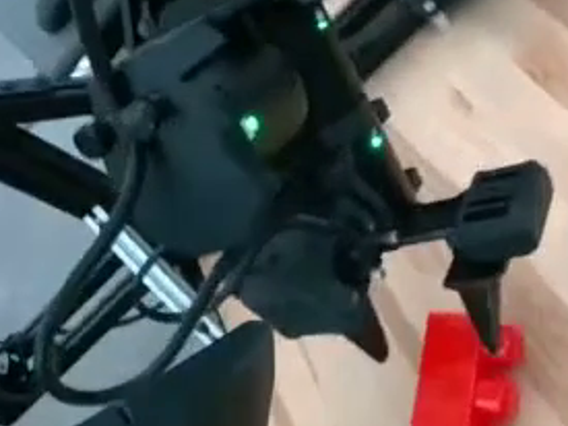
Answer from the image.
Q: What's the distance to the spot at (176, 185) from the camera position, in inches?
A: Estimated at 9.8 inches.
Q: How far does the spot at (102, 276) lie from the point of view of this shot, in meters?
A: Looks like 0.710 meters.
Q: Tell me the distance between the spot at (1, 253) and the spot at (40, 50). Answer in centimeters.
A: Around 216.1 centimeters.
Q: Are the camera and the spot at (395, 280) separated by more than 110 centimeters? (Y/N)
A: N
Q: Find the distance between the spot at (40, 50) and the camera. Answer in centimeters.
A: It's roughly 89.4 centimeters from the lens.
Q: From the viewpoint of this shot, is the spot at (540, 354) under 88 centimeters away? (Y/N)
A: Y
